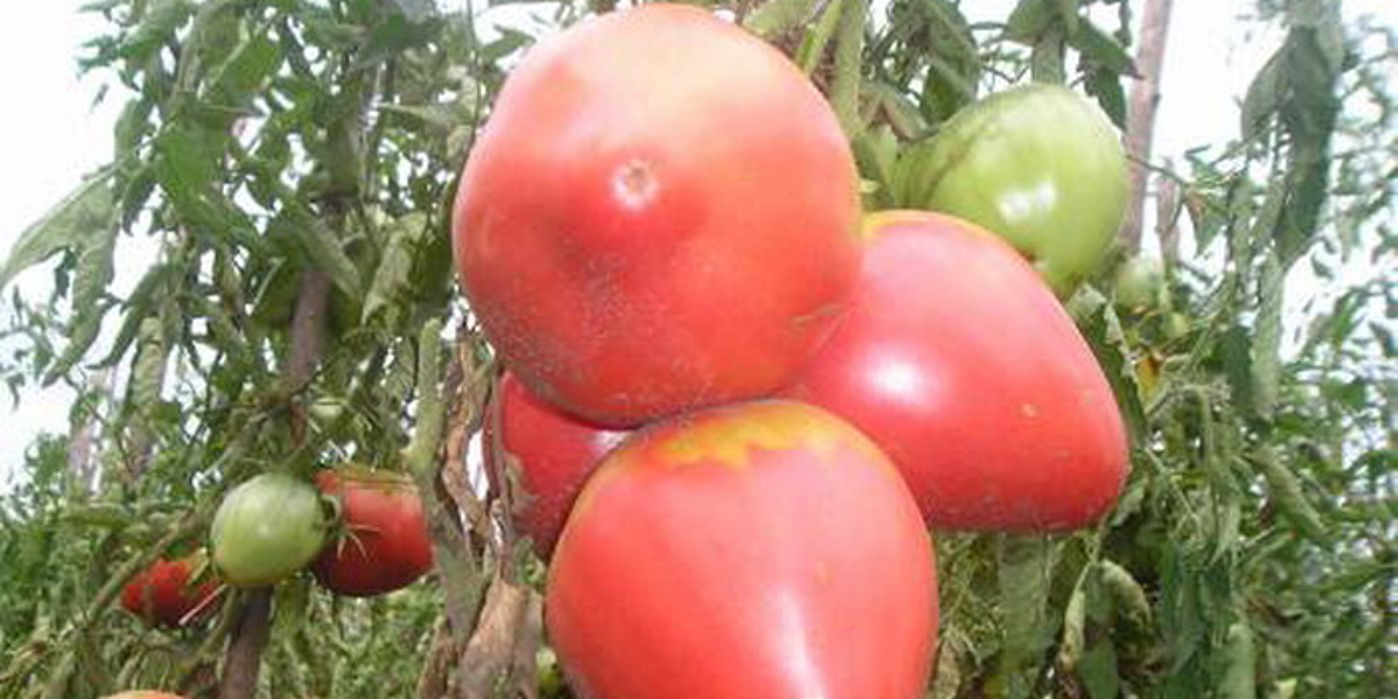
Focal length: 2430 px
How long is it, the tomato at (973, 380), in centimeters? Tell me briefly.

Approximately 10.3 centimeters.

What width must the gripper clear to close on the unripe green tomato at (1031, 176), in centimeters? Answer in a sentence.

I'd estimate 6.5 centimeters.

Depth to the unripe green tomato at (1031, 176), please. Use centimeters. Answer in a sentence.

I'd say 77.6 centimeters.

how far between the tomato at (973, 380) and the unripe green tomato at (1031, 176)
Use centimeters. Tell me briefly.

12.6 centimeters or so.

